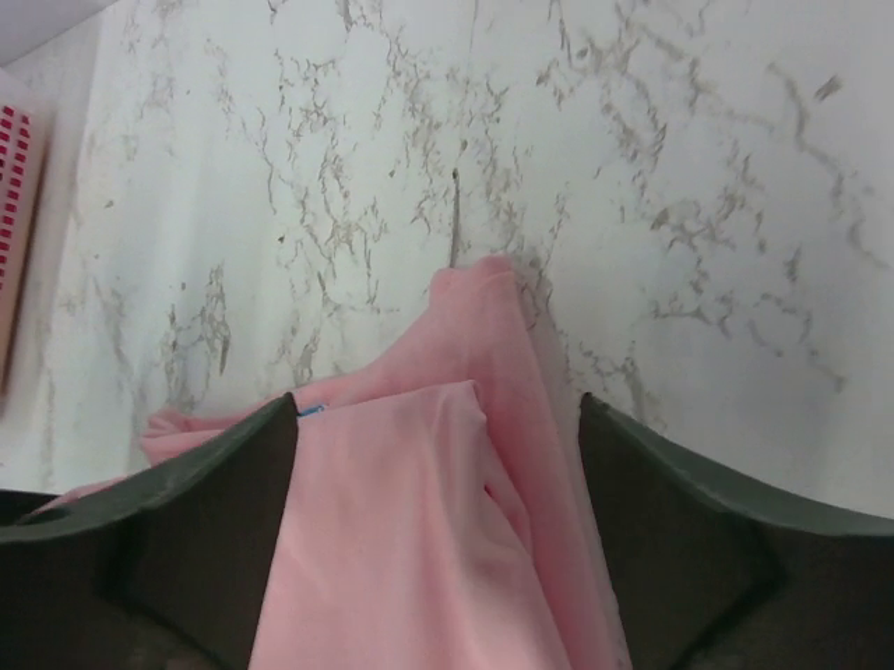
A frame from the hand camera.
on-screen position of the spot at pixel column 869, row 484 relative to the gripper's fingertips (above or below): Below.
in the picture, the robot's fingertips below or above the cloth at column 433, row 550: Above.
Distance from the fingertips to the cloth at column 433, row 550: 0.04 m.
